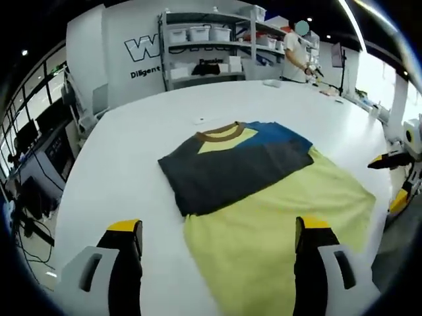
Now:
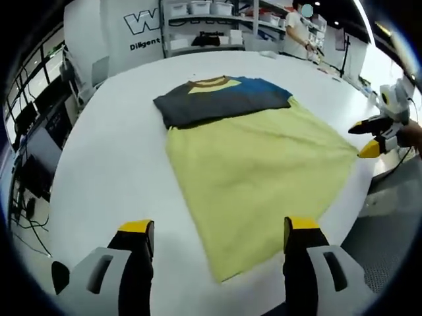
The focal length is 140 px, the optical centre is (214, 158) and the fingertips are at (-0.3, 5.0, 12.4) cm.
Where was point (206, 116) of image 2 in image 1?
[227, 197]
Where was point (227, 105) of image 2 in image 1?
[248, 175]
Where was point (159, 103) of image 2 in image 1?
[166, 170]
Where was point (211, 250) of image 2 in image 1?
out of view
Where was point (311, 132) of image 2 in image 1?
[335, 193]
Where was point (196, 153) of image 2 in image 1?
[224, 252]
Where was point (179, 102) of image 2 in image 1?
[191, 170]
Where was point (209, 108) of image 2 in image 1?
[228, 180]
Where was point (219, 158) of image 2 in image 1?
[250, 256]
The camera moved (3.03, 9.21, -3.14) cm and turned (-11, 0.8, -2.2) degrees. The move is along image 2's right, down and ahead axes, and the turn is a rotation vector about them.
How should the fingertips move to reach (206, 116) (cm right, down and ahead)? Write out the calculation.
Match in image 1: (227, 197)
Lens distortion: small
With the camera's turn undone = (227, 197) rotated by (11, -0.8, 2.2) degrees = (224, 170)
Parallax in y = 170 − 116 = 54 px
Pixels from centre = 170 − 158 = 12 px
Depth = (focal length × move down − pixels from centre × move ahead) / parallax = (140 × 9.21 − 12 × (-3.14)) / 54 = (1289.4 − (-37.68)) / 54 = 1327.08 / 54 = 24.6 cm
Right of the camera ≈ -1.3 cm
Down from the camera ≈ -7.6 cm
From the fingertips = (right, down, depth) − fingertips = (-1.3, -7.6, 24.6) − (-0.3, 5.0, 12.4) = (-1.0, -12.6, 12.2) cm
Between the fingers? no
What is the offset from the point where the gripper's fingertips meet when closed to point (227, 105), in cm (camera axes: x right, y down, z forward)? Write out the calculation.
Match in image 1: (248, 175)
Lens distortion: too large to triangulate
Depth ≈ 27.1 cm
Right of the camera ≈ 2.8 cm
Down from the camera ≈ -10.7 cm
From the fingertips = (right, down, depth) − fingertips = (2.8, -10.7, 27.1) − (-0.3, 5.0, 12.4) = (3.1, -15.7, 14.7) cm
Between the fingers? no
